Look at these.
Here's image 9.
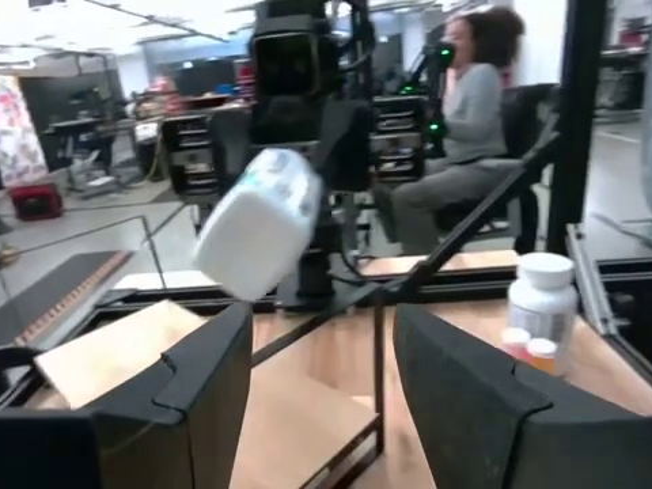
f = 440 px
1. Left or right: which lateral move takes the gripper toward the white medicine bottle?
Right.
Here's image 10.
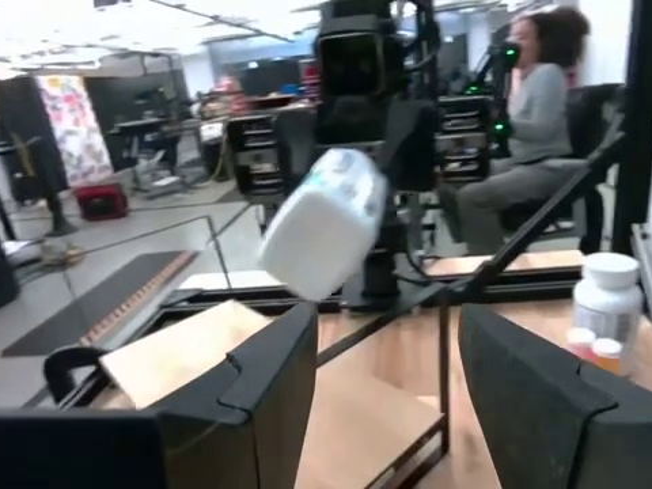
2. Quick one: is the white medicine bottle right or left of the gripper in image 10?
Right.
